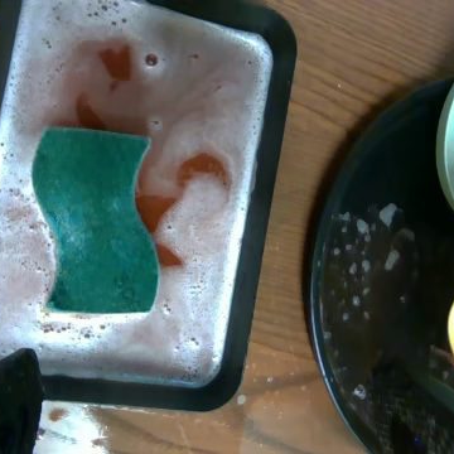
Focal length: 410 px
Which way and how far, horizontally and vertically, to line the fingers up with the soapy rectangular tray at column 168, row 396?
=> 2.5 centimeters left and 15.6 centimeters down
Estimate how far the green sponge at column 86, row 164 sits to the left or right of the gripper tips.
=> 7.3 centimeters left
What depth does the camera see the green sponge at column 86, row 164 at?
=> approximately 25.2 centimeters
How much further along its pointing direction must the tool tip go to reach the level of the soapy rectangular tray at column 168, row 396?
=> approximately 13.1 centimeters
